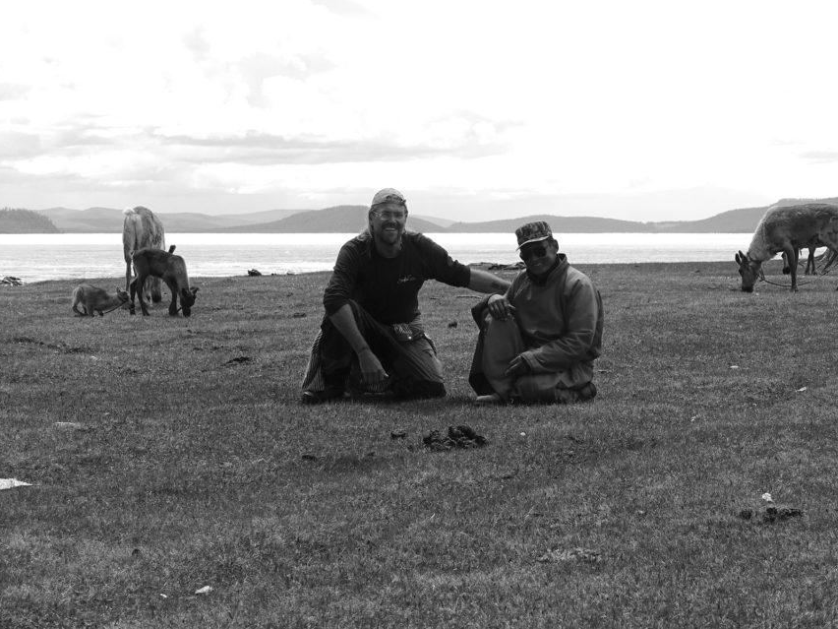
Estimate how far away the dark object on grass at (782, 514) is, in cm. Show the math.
Opposite edges: (762, 513), (801, 516)
Actual span ≈ 27.9 cm
Span in the image = √((801 - 762)² + (516 - 513)²) = 39 px
Focal length ≈ 1050 px
Distance from the camera = focal length · actual span / span in the image = 1050 · 27.9 / 39 = 751.2 cm
